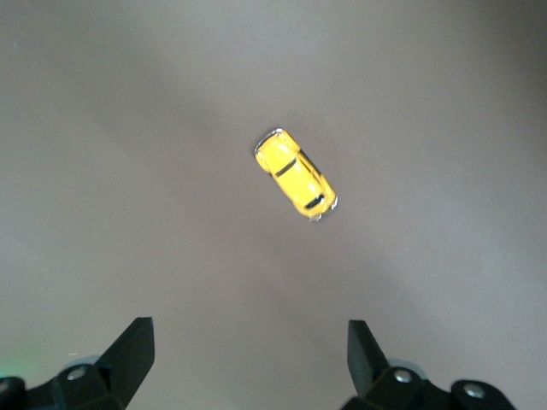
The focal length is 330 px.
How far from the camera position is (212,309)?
0.445 metres

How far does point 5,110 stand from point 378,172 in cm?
46.3

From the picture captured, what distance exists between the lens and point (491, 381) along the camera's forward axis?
426 millimetres

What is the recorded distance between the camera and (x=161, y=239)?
42.8 cm

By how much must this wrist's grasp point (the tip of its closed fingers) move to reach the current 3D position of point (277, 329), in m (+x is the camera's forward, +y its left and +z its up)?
(0.277, -0.013, -0.105)

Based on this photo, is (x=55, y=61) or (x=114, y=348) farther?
(x=55, y=61)

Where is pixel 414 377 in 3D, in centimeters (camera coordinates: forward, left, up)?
(10.3, -4.4, -5.4)

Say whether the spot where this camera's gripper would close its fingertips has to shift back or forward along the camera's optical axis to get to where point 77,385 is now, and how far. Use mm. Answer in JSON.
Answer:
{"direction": "back", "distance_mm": 64}

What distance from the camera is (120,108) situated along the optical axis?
1.291ft

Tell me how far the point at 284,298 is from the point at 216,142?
0.215 meters

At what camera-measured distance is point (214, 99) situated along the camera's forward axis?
38.0 cm

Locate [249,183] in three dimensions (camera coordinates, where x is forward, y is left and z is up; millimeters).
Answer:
(400, 32, 28)

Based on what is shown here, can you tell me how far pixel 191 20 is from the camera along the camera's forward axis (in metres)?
0.362

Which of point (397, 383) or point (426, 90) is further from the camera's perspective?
point (426, 90)

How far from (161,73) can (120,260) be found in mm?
247

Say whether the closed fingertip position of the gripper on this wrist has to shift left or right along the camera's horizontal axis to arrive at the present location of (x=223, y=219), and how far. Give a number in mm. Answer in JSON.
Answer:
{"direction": "left", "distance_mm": 54}

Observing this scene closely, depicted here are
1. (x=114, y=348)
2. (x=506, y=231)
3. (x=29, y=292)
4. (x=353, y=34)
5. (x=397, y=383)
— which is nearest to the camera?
(x=397, y=383)

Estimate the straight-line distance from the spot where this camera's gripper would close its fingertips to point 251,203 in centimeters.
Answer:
25.1

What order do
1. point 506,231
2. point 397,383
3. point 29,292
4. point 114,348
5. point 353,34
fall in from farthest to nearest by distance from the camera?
point 29,292 > point 506,231 > point 353,34 > point 114,348 > point 397,383

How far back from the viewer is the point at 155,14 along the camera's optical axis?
1.196 ft

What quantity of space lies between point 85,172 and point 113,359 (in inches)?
14.46

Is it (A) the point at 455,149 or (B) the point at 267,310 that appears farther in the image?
(B) the point at 267,310

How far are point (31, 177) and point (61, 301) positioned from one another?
0.180 meters

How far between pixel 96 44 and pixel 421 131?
1.260ft

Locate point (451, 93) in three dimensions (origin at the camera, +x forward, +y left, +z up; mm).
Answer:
(352, -189, 121)

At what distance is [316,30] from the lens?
1.155ft

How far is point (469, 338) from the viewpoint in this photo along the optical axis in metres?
0.416
